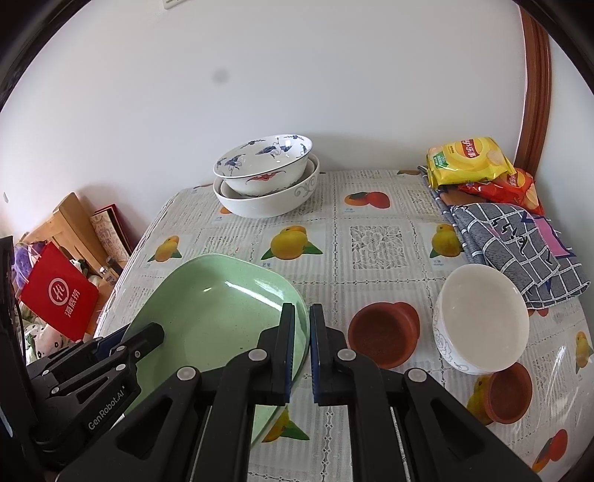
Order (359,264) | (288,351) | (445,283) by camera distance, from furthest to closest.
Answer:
1. (359,264)
2. (445,283)
3. (288,351)

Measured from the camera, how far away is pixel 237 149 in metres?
0.42

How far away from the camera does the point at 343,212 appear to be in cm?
37.7

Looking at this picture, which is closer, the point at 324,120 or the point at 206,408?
the point at 206,408

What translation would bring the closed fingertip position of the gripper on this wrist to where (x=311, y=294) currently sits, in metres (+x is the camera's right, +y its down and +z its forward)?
(0.011, 0.015, 0.153)

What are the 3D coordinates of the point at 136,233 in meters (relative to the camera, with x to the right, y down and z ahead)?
(-0.595, -0.071, 0.669)

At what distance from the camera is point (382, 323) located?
22.3 cm

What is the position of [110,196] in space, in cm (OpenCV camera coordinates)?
(-65.2, -19.2, 55.7)

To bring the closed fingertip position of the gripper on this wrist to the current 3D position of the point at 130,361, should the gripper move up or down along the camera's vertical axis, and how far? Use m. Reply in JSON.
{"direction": "down", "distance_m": 0.031}

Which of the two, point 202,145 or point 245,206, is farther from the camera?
point 202,145

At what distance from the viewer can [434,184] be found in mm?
364

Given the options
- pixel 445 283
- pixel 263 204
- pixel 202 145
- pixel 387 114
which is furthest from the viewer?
pixel 202 145

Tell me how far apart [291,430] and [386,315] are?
0.510 feet

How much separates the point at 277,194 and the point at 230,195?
0.10 metres

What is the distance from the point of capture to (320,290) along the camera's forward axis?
0.28m

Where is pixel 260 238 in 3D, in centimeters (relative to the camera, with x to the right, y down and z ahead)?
(-6.5, -2.3, 35.9)

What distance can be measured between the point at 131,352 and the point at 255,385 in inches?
4.44

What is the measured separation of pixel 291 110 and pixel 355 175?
0.19 metres

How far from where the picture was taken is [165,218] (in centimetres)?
46.0

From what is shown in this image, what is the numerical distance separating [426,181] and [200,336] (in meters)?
0.48

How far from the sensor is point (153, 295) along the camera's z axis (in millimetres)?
157

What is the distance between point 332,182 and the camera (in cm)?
45.1

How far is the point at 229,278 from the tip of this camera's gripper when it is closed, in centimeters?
8.0

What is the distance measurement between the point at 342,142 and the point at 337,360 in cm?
47.3

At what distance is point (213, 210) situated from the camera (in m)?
0.44

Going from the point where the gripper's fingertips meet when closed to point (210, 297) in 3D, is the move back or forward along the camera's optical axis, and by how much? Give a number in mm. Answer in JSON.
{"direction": "forward", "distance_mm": 44}
